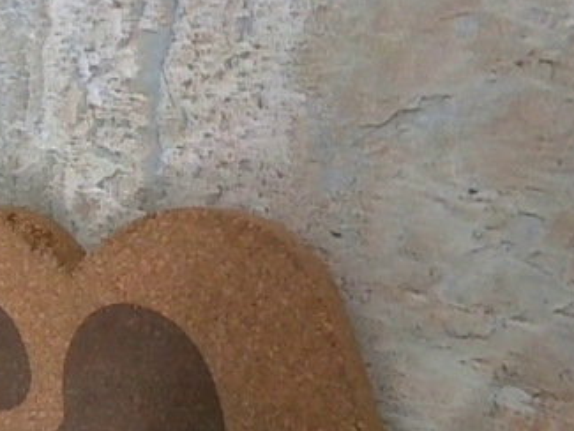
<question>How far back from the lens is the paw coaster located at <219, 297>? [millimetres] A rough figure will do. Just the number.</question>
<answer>100</answer>
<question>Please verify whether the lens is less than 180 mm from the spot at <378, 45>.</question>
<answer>yes</answer>
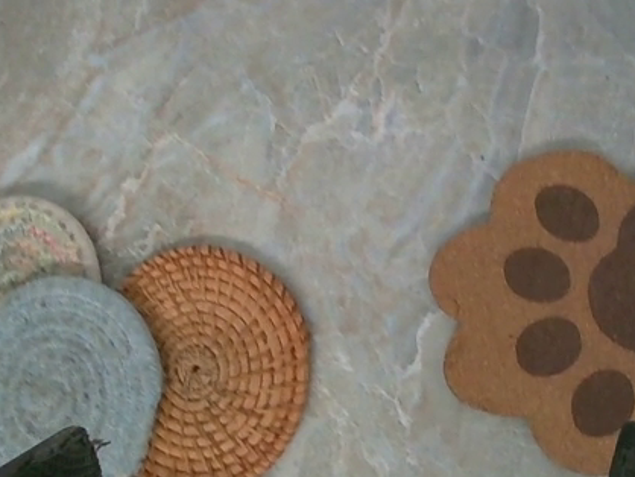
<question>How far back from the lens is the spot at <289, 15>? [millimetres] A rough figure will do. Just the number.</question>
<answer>280</answer>
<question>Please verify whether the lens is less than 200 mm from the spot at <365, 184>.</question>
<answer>no</answer>
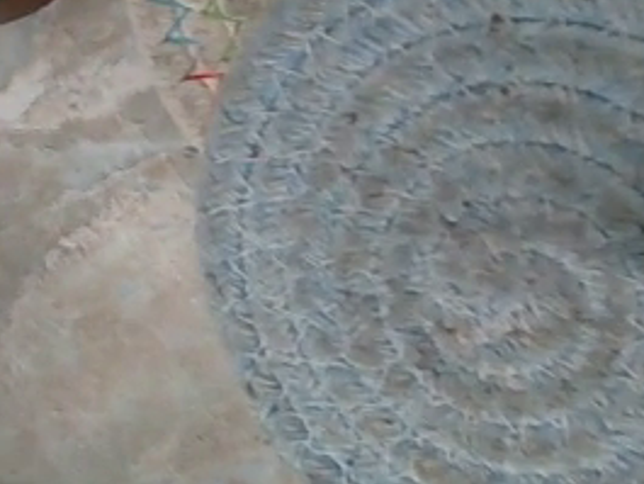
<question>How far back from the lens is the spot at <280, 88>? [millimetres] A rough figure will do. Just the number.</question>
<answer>144</answer>
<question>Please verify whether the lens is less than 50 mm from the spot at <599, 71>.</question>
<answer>no</answer>
